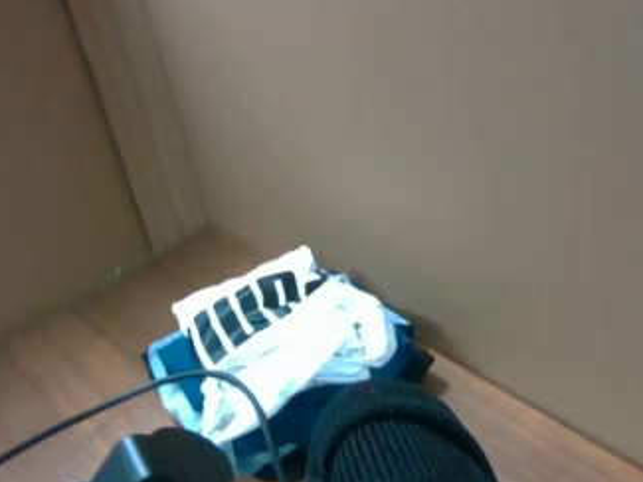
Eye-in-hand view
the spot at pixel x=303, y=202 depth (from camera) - 0.868 m
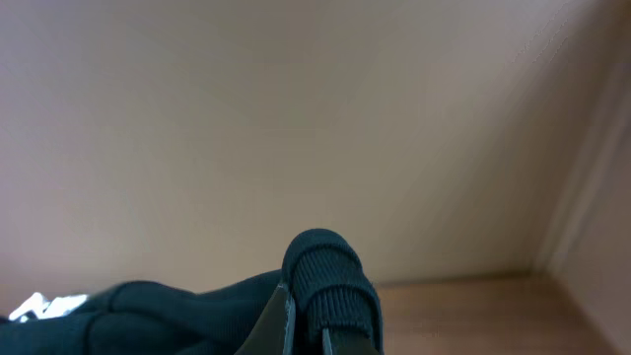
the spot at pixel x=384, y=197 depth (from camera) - 0.658 m
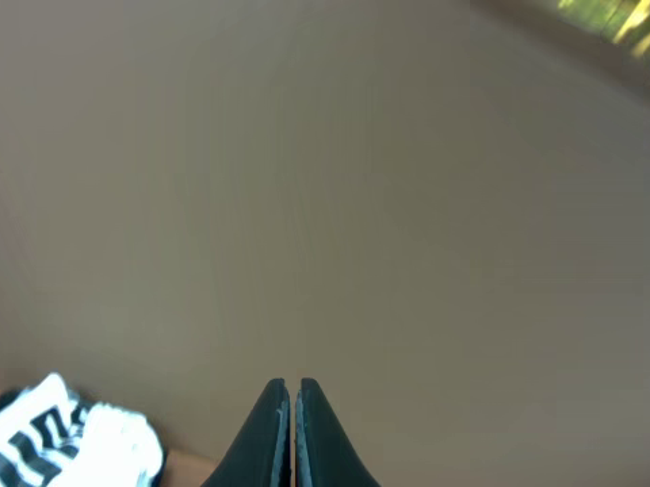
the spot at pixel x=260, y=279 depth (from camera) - 0.572 m
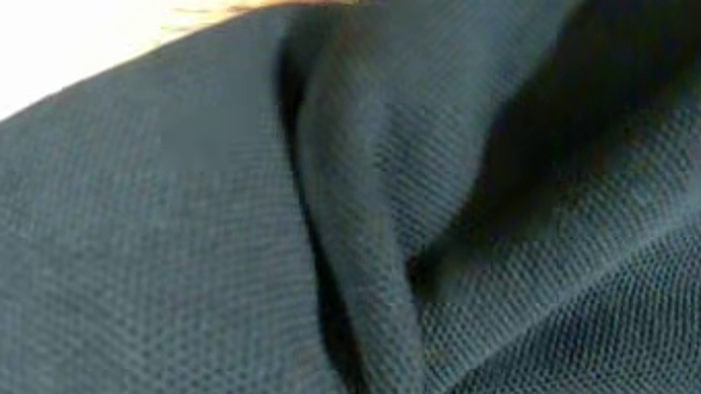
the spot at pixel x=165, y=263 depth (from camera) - 0.076 m
